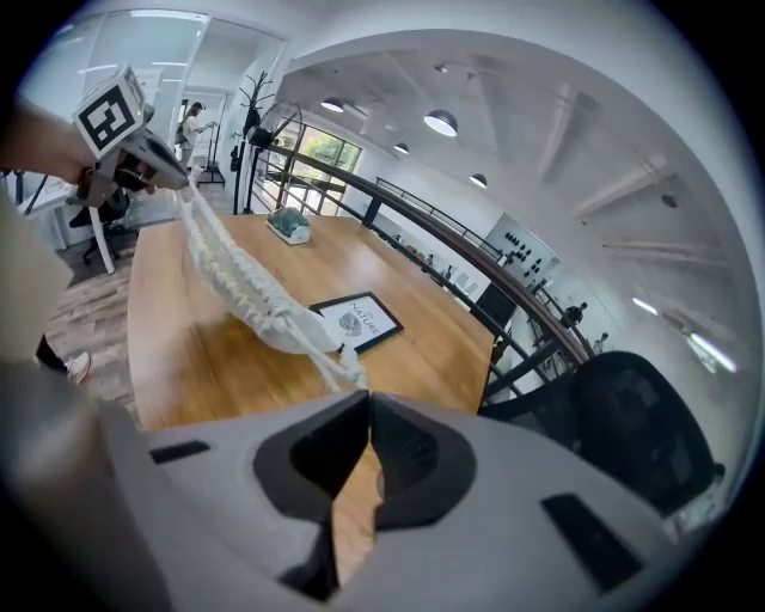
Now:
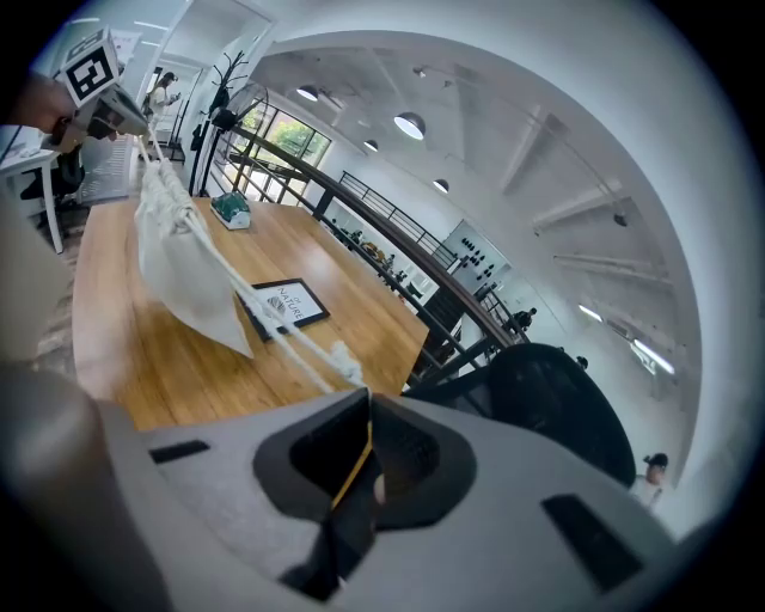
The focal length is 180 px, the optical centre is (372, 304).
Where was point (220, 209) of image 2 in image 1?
[278, 225]
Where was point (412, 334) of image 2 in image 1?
[479, 342]
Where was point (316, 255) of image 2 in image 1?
[376, 265]
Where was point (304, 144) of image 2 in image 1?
[335, 155]
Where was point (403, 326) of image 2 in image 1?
[470, 335]
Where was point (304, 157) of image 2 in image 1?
[336, 168]
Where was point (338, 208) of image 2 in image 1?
[376, 214]
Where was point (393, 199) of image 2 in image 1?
[430, 199]
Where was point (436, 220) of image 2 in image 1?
[477, 216]
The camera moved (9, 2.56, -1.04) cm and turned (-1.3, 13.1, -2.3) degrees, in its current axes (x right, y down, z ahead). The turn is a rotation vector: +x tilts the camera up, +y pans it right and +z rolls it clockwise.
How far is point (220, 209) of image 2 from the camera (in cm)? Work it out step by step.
Same point in image 1: (278, 225)
Lens distortion: too large to triangulate
Estimated depth ≈ 45.2 cm
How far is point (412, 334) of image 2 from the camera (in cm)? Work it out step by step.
Same point in image 1: (479, 342)
Lens distortion: too large to triangulate
Estimated depth ≈ 71.9 cm
